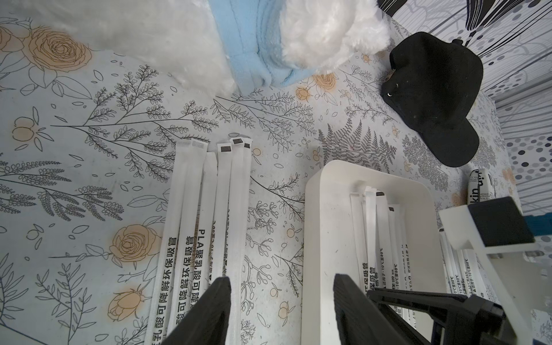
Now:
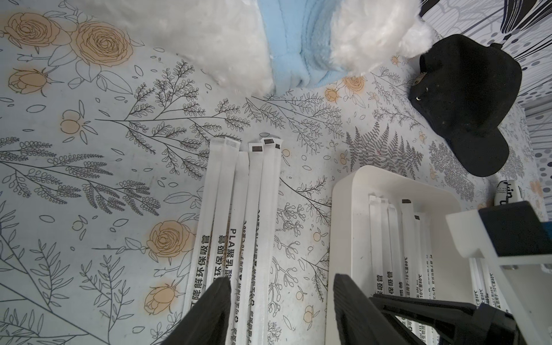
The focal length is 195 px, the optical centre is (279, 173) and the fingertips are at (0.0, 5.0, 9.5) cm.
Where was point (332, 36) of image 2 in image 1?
[282, 35]
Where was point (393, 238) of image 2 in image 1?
[367, 231]
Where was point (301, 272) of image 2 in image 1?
[275, 269]
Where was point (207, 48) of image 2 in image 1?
[157, 49]
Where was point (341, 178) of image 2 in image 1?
[314, 174]
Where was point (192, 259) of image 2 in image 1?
[159, 262]
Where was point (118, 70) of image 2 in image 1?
[76, 75]
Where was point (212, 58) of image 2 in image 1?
[163, 59]
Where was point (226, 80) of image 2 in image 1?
[186, 82]
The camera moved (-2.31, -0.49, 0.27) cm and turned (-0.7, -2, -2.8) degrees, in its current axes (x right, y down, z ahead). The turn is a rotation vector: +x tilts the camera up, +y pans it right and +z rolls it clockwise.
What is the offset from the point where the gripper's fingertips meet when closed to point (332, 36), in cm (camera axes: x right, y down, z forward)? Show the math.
Same point in image 1: (282, 35)
Lens distortion: small
With the camera's turn undone = (282, 35) rotated by (0.7, 2, 2.8) degrees = (296, 32)
Parallax in x = 296 - 332 = -36 px
Pixels from centre = 296 - 279 = 17 px
Depth = (focal length * move right - pixels from centre * move ahead) / parallax = (195 * (-2.31) - 17 * 0.27) / (-36) = (-450.45 - 4.59) / (-36) = -455.04 / (-36) = 12.6 cm
Right of the camera: about 3.5 cm
Down from the camera: about -8.3 cm
From the fingertips = (right, down, depth) - fingertips = (3.5, -8.3, 12.6) - (0.0, 5.0, 9.5) = (3.5, -13.3, 3.1) cm
Between the fingers? no
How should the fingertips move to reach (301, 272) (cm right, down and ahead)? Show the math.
Same point in image 1: (275, 269)
Lens distortion: small
With the camera's turn undone = (275, 269) rotated by (0.7, 2, 2.8) degrees = (277, 266)
Parallax in x = 277 - 301 = -24 px
Pixels from centre = 277 - 279 = -2 px
Depth = (focal length * move right - pixels from centre * move ahead) / parallax = (195 * (-2.31) - (-2) * 0.27) / (-24) = (-450.45 - (-0.54)) / (-24) = -449.91 / (-24) = 18.7 cm
Right of the camera: about 2.1 cm
Down from the camera: about 8.9 cm
From the fingertips = (right, down, depth) - fingertips = (2.1, 8.9, 18.7) - (0.0, 5.0, 9.5) = (2.1, 3.9, 9.2) cm
Between the fingers? no
